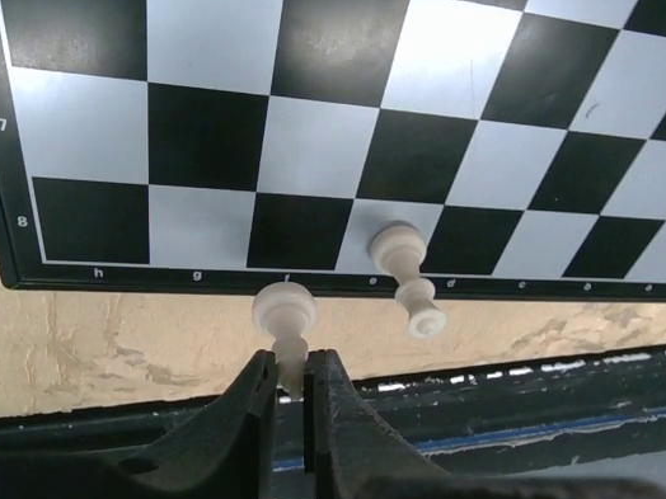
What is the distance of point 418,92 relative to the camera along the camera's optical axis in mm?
155

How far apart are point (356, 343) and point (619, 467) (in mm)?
258

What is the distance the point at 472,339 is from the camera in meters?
0.27

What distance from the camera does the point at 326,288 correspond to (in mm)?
201

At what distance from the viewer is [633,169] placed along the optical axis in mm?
189

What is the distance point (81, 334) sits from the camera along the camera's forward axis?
0.22 m

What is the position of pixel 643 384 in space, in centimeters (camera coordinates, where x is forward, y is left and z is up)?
(32.0, -18.4, -8.0)

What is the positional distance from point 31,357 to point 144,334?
0.05 metres

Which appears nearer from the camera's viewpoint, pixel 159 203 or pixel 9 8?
pixel 9 8

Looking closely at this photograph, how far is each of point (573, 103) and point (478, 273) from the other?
0.233ft

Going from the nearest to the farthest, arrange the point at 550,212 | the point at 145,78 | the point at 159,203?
the point at 145,78, the point at 159,203, the point at 550,212

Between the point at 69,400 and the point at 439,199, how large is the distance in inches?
7.36

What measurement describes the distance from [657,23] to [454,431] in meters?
0.23

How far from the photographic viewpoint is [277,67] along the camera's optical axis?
0.14 meters

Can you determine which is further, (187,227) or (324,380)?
(187,227)

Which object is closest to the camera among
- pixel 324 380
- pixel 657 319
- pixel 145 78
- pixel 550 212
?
pixel 324 380

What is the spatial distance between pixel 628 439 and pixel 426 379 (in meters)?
0.18

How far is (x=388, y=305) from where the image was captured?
0.24 metres

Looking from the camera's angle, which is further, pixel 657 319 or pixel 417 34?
pixel 657 319

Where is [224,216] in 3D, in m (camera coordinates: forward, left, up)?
(0.171, 0.034, 0.010)

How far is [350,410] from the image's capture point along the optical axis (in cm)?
9.6

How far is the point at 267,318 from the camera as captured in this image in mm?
158

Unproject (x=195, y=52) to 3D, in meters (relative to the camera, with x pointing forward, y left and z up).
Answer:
(0.138, 0.035, 0.049)
